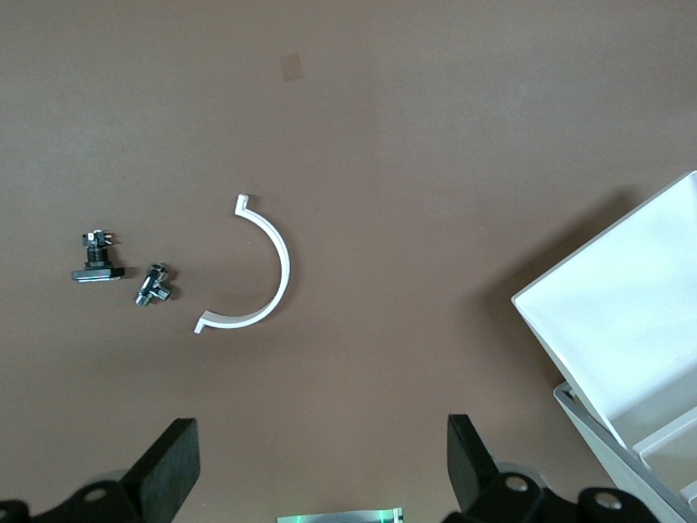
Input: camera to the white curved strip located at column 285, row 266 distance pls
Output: Somewhere near 54.5 cm.
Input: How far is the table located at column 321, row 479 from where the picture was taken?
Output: I'd estimate 62.8 cm.
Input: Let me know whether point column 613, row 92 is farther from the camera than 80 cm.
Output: No.
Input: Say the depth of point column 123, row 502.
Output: It's roughly 10.0 cm from the lens.
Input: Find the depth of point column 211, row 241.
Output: I'd say 55.2 cm.
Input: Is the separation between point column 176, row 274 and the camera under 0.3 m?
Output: No.
